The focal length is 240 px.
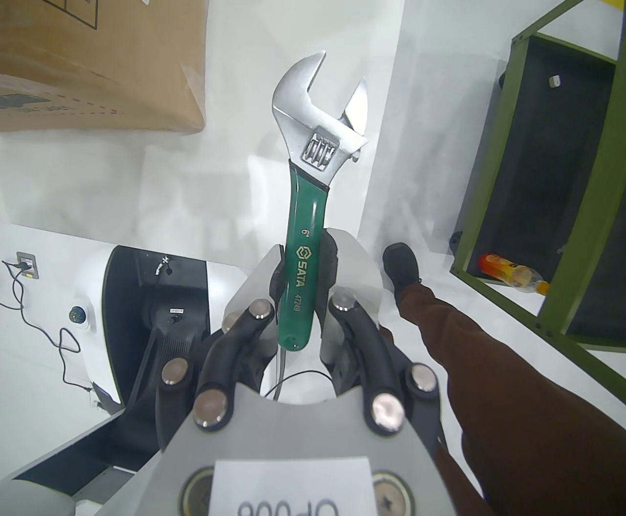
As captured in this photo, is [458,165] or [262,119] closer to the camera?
[262,119]

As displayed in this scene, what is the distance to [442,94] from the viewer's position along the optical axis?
67.0 centimetres

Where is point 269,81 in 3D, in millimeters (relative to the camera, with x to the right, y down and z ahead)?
(-27, -137, 184)

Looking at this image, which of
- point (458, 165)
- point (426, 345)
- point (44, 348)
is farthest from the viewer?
point (44, 348)

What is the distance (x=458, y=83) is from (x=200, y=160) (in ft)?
2.746

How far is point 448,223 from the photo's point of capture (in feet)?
2.557

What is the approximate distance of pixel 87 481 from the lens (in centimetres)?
47.4

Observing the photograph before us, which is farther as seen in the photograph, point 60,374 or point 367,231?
point 60,374

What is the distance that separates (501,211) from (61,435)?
2.449 metres

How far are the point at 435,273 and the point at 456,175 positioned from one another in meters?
0.346

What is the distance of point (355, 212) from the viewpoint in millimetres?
203

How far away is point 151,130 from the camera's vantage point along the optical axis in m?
0.209

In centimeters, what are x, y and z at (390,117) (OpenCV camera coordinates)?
(27.2, -41.5, 70.4)

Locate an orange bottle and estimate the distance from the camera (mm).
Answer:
[513, 274], 579 mm

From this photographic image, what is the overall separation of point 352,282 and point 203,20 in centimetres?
23.7

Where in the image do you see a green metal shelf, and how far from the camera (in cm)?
(552, 194), 60.9 cm

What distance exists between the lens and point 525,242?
652 mm

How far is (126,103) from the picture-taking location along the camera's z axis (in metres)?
0.136

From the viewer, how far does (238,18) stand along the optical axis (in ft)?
0.567

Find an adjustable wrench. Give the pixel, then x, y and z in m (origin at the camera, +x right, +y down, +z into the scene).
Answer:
(309, 194), at (0.003, -0.027, 0.112)
